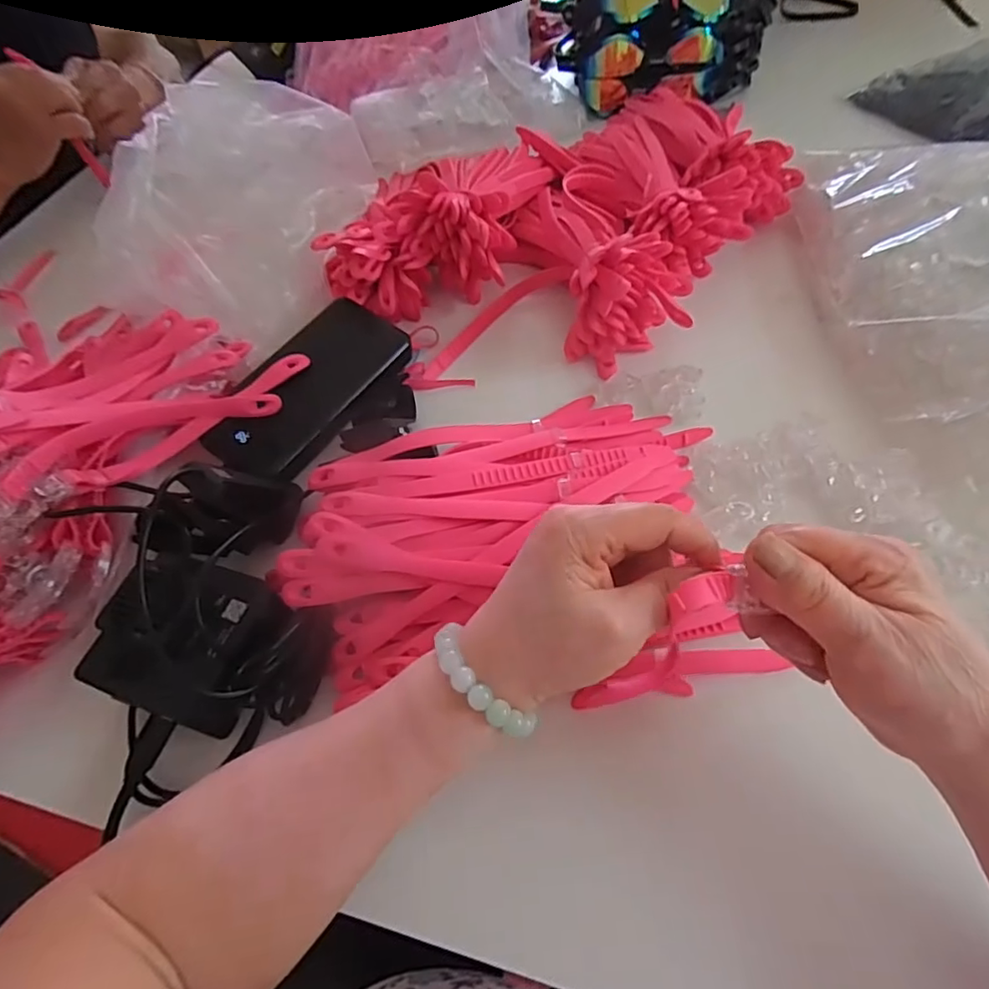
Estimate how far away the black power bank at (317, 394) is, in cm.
41.3
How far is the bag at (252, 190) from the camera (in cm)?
45.7
